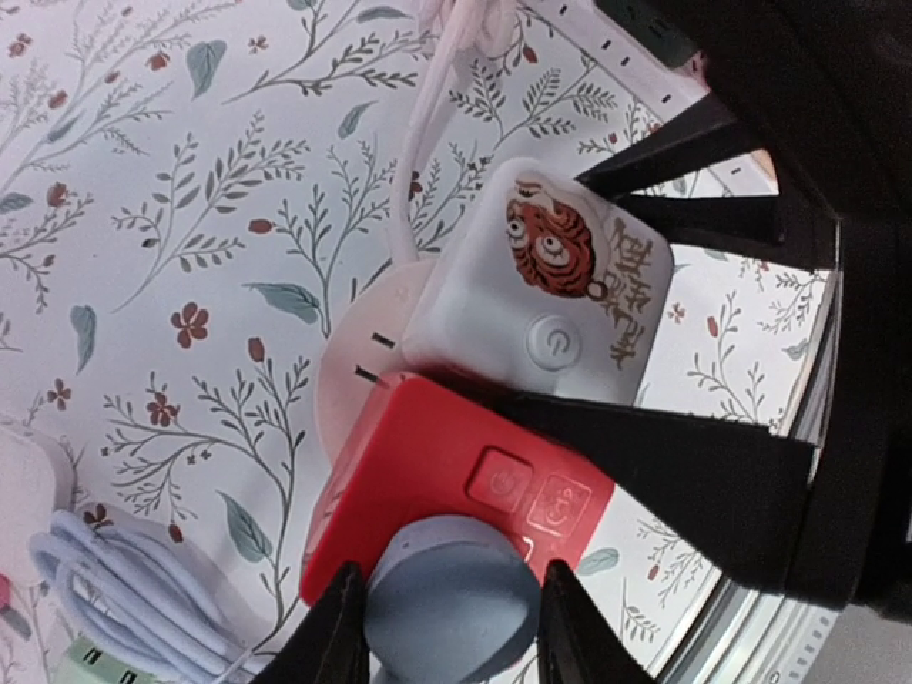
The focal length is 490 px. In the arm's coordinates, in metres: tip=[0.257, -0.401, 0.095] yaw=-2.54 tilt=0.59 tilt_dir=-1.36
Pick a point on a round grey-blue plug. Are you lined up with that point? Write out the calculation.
Round grey-blue plug: at (453, 597)
Spot straight below the gripper: (453, 586)
Error right in the image ≈ -0.003 m
Error up in the image ≈ 0.003 m
Image right, in the arm's axes = (cos(yaw), sin(yaw)) = (cos(-2.54), sin(-2.54)) = (-0.824, -0.566)
Image up, in the arm's axes = (-sin(yaw), cos(yaw)) = (0.566, -0.824)
Move = error right × image right + error up × image up = -0.003 × (-0.824, -0.566) + 0.003 × (0.566, -0.824) = (0.004, -0.001) m
Target = tip + move = (0.257, -0.401) + (0.004, -0.001) = (0.261, -0.402) m
Length of the move = √(0.004² + (-0.001)²) = 0.004 m
Lined up (within 0.02 m)? 0.004 < 0.02, so yes
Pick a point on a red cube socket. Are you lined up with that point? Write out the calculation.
Red cube socket: at (425, 455)
Spot straight below the gripper: (453, 586)
Error right in the image ≈ -0.005 m
Error up in the image ≈ 0.029 m
Image right, in the arm's axes = (cos(yaw), sin(yaw)) = (cos(-2.54), sin(-2.54)) = (-0.824, -0.566)
Image up, in the arm's axes = (-sin(yaw), cos(yaw)) = (0.566, -0.824)
Move = error right × image right + error up × image up = -0.005 × (-0.824, -0.566) + 0.029 × (0.566, -0.824) = (0.021, -0.021) m
Target = tip + move = (0.257, -0.401) + (0.021, -0.021) = (0.278, -0.422) m
Length of the move = √(0.021² + (-0.021)²) = 0.030 m
Lined up (within 0.02 m)? 0.030 ≥ 0.02, so no
